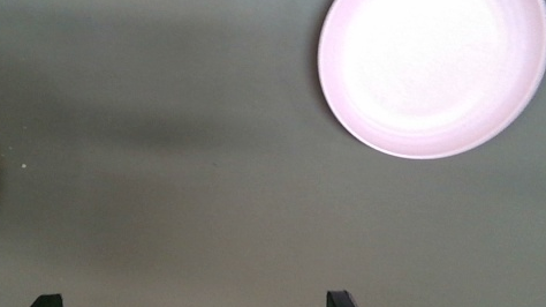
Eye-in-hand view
If we cropped this photo down to only its left half, would the pink plate located at column 435, row 37 still be in it? no
Should the camera pan left to bring the pink plate located at column 435, row 37 to the centre of the shot? no
